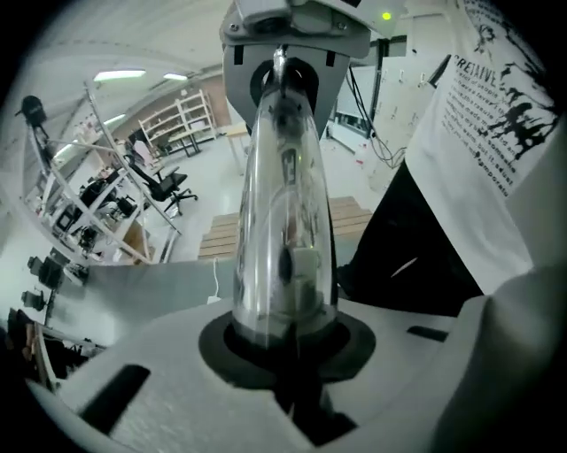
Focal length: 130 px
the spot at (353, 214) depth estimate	1.3 metres
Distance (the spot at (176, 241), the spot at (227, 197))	1.0 metres
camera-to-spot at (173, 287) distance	0.8 metres
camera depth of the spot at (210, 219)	1.7 metres
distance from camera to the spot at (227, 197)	2.0 metres
